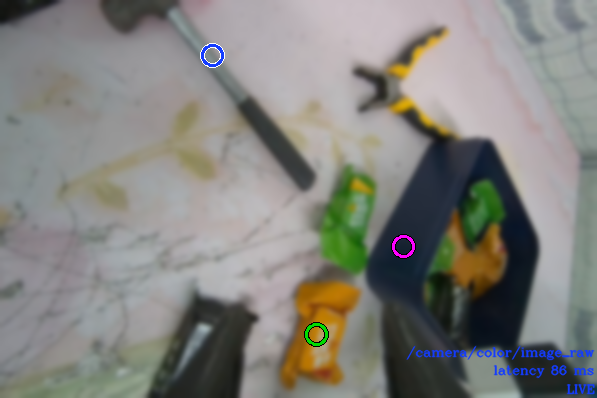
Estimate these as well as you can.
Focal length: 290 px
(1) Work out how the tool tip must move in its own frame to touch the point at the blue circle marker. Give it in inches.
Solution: Head 2.6 inches left, 2.3 inches up and 5.3 inches forward.
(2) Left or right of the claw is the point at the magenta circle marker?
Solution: Pretty sure it's right.
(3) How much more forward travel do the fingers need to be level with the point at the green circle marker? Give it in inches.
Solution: I'd say 2.8 inches.
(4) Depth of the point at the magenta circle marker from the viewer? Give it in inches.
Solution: About 10.1 inches from the camera.
